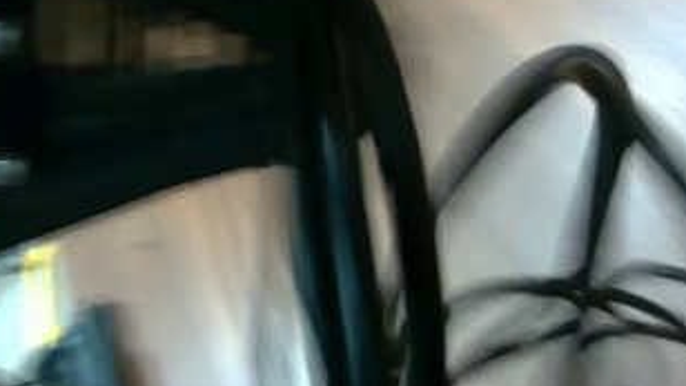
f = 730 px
Range to the spot at x=212, y=273? Tell me briefly.
Roughly 516 millimetres.
Give an estimate of the distance between the spot at x=535, y=233 and the spot at x=673, y=157. Tell me briefly.
Approximately 75 millimetres.
Straight-line distance, the spot at x=493, y=184 to the spot at x=658, y=251? Answer in a sentence.
It's about 97 millimetres.
Camera distance of the spot at x=493, y=184? Answer in a sentence.
That's 403 millimetres.
